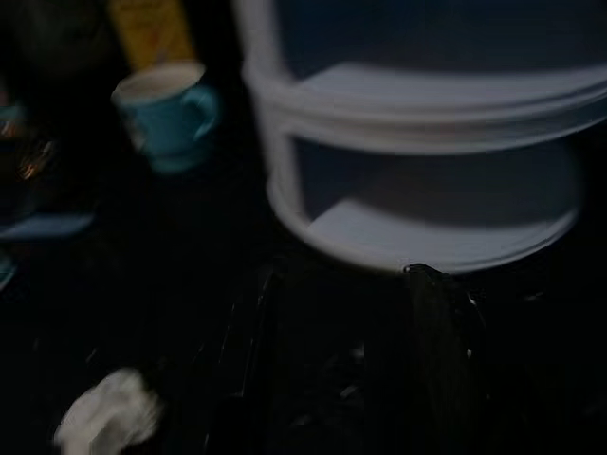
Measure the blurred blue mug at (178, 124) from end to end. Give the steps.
Real size ≈ 11.6 cm
Edges: (151, 67), (198, 165)
Size in pixels = √((198 - 151)² + (165 - 67)²) = 109 px
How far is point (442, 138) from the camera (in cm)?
18.2
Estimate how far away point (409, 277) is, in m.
0.120
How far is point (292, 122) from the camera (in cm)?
21.7
